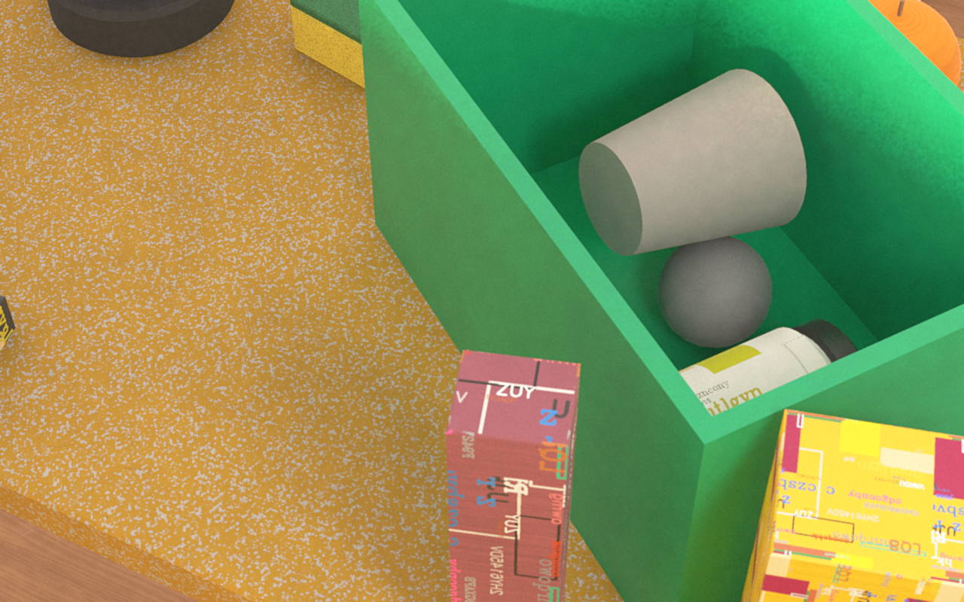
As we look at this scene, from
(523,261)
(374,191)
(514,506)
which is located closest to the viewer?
(514,506)

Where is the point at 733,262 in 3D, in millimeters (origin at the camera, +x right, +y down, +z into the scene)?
(122, -19, 819)

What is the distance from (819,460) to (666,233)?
21.7 cm

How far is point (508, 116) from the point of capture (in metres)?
0.892

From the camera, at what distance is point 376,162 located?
87.1cm

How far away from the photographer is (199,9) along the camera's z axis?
992 millimetres

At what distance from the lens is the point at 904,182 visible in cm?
78.4

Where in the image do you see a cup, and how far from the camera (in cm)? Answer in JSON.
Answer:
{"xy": [697, 168], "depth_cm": 78.7}

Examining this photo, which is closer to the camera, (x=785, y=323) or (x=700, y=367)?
(x=700, y=367)

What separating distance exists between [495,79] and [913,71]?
22.0 cm

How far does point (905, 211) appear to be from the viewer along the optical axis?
0.792 metres

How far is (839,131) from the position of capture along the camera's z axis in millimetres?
819

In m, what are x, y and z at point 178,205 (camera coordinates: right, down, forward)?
(-0.166, -0.052, 0.925)

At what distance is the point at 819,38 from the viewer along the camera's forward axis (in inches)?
31.69

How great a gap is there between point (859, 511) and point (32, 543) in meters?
1.448

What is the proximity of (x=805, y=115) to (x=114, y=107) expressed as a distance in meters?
0.396

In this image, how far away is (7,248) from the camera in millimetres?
905

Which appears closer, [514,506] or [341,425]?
[514,506]
